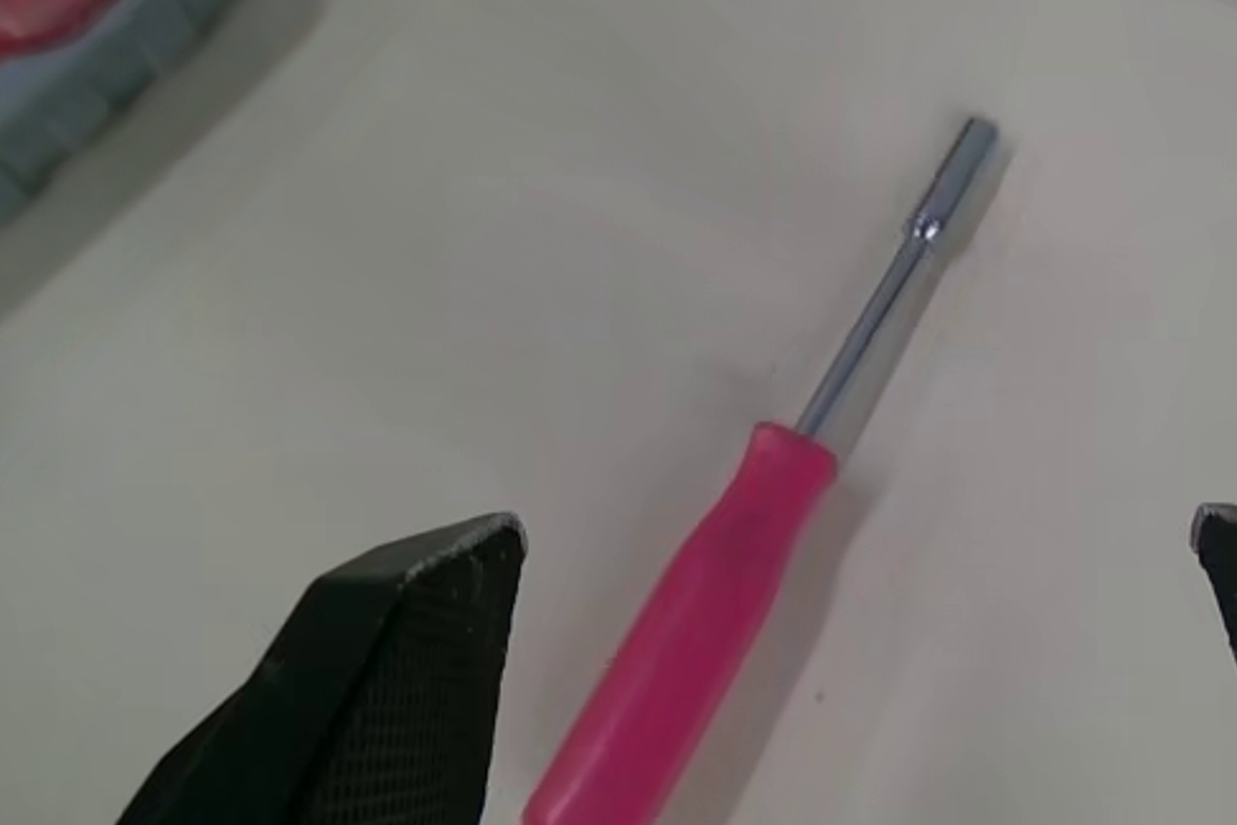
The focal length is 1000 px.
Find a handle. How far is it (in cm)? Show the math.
Location: (610, 778)
Endpoints: (630, 628), (728, 682)
Span in pixels = sqrt((728 - 630)^2 + (682 - 628)^2) = 112 px
Physical span: about 1.9 cm
Distance = focal length * physical span / span in pixels = 1000 * 1.9 / 112 = 17.0 cm
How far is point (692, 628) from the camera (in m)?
0.170
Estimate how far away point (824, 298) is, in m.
0.206
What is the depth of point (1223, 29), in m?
0.236
